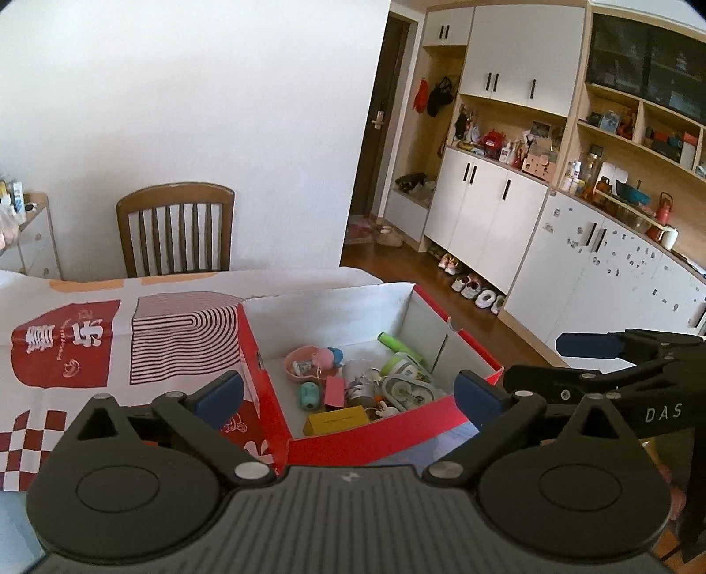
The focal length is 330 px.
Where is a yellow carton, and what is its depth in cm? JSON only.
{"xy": [338, 420], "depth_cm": 36.5}
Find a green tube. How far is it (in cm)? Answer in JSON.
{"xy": [399, 345], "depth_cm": 52.4}
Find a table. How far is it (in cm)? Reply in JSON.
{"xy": [66, 318], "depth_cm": 41.2}
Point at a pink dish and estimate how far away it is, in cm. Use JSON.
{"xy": [302, 362], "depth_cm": 44.1}
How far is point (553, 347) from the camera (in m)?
1.760
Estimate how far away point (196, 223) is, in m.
1.149
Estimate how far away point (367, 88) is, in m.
1.149
